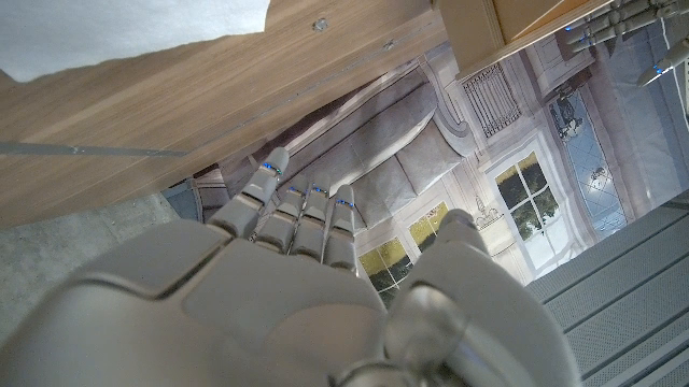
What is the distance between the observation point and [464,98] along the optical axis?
0.750 meters

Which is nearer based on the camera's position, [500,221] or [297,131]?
[297,131]

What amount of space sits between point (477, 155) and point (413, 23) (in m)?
0.521

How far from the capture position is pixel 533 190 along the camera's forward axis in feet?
2.672

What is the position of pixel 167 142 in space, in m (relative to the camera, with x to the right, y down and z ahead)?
(-0.244, -0.075, 0.338)

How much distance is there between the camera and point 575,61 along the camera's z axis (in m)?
0.782

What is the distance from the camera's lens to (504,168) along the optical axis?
0.791 meters

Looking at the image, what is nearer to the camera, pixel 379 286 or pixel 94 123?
pixel 94 123

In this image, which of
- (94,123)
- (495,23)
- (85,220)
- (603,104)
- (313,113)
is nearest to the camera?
(94,123)

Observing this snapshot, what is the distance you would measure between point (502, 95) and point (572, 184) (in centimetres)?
39.7

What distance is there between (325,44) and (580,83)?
0.976 meters

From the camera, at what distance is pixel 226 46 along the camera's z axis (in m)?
0.196

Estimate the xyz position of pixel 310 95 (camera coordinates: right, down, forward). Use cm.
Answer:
(-6.0, -19.8, 48.8)

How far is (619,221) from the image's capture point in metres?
0.878

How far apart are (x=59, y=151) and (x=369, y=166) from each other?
627mm

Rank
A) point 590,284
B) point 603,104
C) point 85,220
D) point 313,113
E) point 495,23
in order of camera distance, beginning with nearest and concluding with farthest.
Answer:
point 495,23, point 85,220, point 313,113, point 603,104, point 590,284

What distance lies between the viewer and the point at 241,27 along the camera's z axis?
7.02 inches

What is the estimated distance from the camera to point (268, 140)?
0.703 meters

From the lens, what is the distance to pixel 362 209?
2.519 ft

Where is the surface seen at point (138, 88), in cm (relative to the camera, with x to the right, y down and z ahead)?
(-16.1, -8.2, 19.1)

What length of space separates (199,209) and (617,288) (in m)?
2.184

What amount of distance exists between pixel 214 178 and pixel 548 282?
200.5 cm

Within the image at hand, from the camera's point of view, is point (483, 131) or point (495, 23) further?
point (483, 131)
